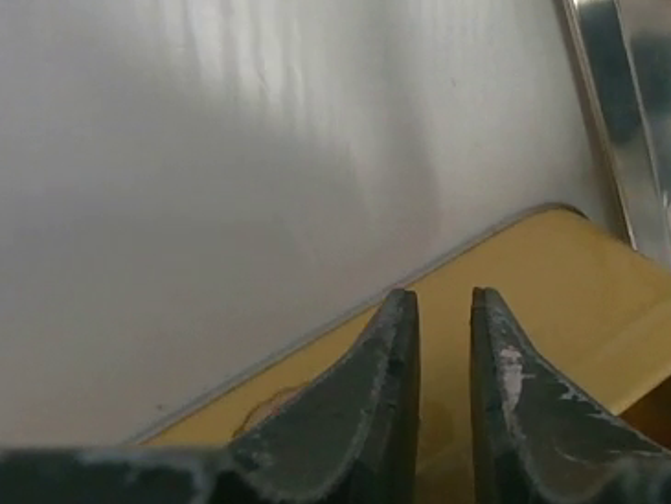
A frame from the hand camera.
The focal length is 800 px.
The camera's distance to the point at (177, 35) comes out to 133 mm.
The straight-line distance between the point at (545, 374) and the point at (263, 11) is 79 mm.
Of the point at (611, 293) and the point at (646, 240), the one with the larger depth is the point at (646, 240).
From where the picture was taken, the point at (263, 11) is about 138 mm away.
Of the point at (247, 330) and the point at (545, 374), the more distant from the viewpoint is the point at (247, 330).
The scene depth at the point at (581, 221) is 181 mm.
